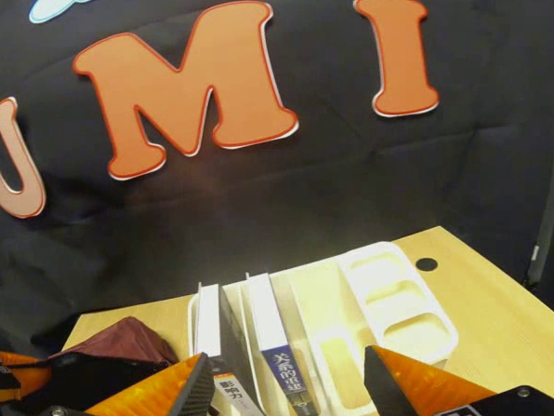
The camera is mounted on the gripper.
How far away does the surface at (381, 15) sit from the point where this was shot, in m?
0.425 m
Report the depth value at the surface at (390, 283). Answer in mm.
414 mm
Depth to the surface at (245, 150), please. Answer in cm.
52.2 cm
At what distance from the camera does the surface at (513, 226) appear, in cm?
69.5 cm
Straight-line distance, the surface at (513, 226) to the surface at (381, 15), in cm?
74.5 cm
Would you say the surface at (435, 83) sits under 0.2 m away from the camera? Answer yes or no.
no
